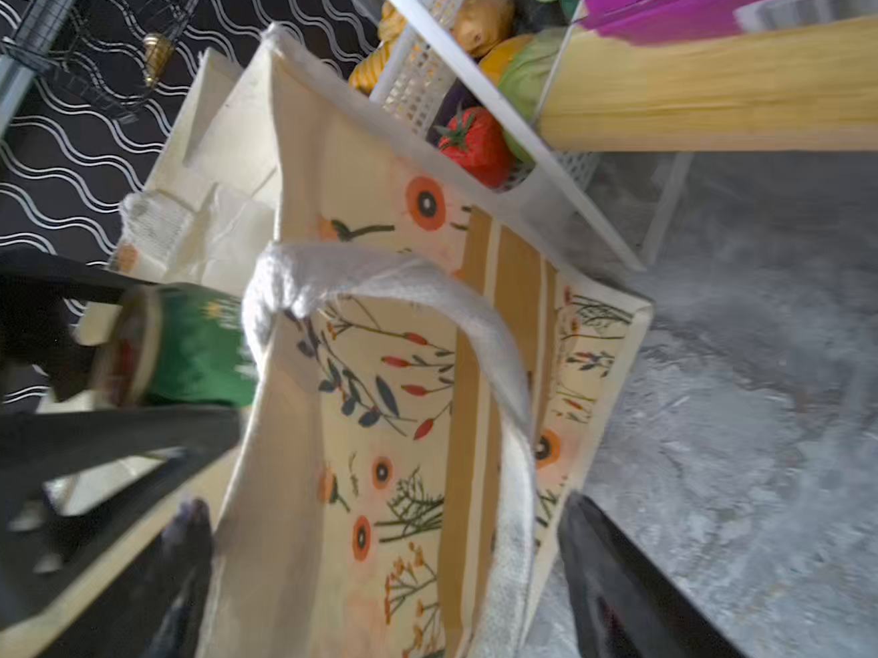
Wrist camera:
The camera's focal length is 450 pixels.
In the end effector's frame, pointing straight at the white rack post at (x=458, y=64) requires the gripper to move up.
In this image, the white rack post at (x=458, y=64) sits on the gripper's right.
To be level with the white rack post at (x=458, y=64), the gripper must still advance 147 millimeters.
